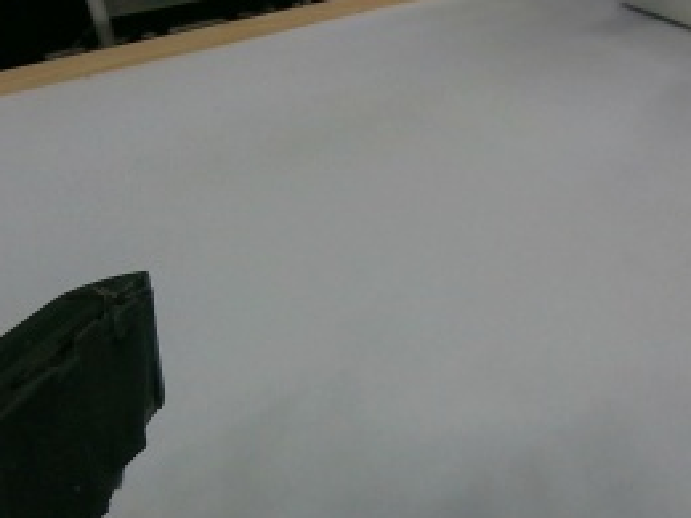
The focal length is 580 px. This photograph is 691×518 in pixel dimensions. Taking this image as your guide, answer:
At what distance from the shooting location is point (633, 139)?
0.29 meters

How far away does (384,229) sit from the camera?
0.806 ft

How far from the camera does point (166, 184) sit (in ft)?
0.92

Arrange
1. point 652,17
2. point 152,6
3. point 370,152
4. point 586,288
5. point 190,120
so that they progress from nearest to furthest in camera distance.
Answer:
point 586,288, point 370,152, point 190,120, point 652,17, point 152,6

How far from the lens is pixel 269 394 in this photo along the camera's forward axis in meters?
0.18

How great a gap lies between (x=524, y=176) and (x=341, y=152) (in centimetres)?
9.1

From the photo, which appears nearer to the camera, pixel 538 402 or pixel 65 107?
pixel 538 402

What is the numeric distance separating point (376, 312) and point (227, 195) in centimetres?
10.2

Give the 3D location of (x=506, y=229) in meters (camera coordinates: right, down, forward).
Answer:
(0.068, -0.012, 0.241)

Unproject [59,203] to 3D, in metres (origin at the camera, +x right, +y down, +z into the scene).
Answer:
(-0.129, -0.025, 0.271)

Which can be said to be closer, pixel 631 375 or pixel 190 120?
pixel 631 375

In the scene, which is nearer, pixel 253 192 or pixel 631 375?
pixel 631 375

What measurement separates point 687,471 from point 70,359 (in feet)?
0.54

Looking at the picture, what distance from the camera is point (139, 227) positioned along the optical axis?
0.837 ft

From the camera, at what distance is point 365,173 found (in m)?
0.28

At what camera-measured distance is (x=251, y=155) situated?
297 mm

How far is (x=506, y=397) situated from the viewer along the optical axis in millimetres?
178

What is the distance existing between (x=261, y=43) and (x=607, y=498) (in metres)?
0.36

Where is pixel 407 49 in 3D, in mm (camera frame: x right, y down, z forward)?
(43, -141, 390)

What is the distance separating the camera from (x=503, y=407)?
0.18 m

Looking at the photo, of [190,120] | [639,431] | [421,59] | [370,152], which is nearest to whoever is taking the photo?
[639,431]

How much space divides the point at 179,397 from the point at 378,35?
31.1 centimetres

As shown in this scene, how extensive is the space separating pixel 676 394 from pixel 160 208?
8.57 inches
